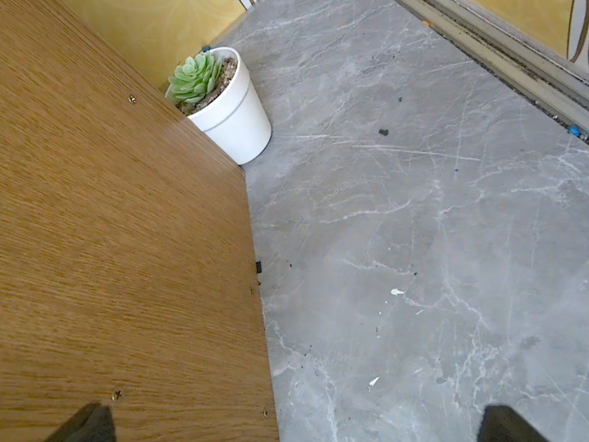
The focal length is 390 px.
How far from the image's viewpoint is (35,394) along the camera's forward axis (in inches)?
6.30

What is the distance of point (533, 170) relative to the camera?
321 mm

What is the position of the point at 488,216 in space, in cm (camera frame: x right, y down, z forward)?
(15.8, -0.4, 32.2)

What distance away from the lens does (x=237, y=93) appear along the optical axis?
0.381 meters

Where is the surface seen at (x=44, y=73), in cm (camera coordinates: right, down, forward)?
(-14.2, -7.8, 21.7)

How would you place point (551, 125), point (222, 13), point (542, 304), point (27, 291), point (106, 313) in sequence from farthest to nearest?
point (222, 13) → point (551, 125) → point (542, 304) → point (106, 313) → point (27, 291)

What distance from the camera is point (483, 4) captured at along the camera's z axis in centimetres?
42.2

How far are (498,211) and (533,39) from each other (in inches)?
7.87

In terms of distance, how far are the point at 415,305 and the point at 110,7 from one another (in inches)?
19.93

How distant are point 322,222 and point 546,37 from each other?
0.277 meters

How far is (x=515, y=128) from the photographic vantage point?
340 mm

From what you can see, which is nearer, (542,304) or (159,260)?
(159,260)

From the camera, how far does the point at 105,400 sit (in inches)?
7.51

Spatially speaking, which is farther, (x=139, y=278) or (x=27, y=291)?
(x=139, y=278)

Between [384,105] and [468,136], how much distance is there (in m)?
0.089

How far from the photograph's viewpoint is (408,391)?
11.83 inches

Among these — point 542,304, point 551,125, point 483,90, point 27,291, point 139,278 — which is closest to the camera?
point 27,291

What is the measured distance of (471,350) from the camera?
0.294m

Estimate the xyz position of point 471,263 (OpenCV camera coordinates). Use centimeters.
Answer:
(14.0, 3.0, 31.5)

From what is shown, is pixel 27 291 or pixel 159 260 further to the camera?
pixel 159 260

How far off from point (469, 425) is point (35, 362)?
265 mm

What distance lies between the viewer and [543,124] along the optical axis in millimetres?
332

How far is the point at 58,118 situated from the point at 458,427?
315mm
